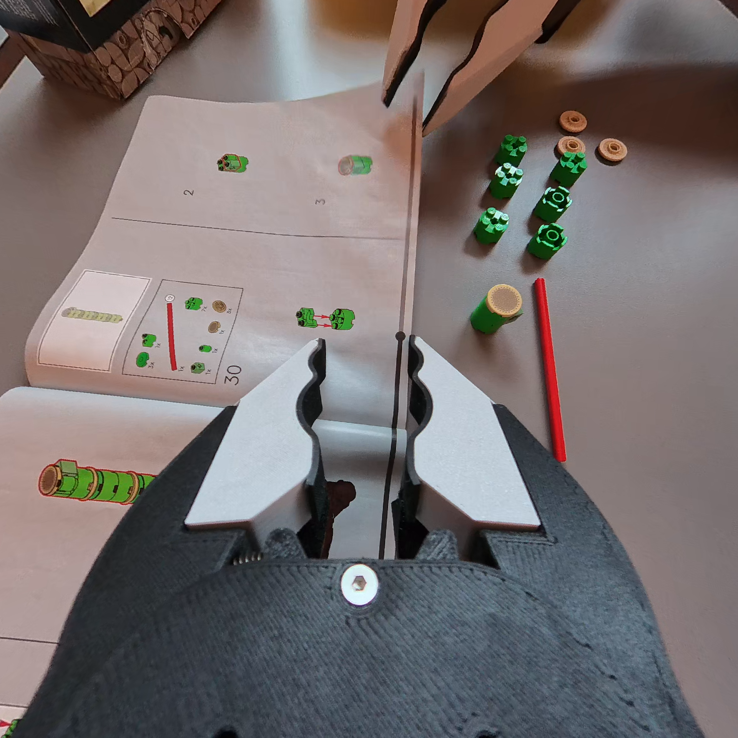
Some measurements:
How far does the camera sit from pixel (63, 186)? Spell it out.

eighteen centimetres

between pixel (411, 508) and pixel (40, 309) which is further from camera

pixel (40, 309)

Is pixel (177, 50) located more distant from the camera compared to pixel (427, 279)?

yes

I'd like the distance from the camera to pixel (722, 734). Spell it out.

twelve centimetres

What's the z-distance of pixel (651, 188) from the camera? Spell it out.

nineteen centimetres

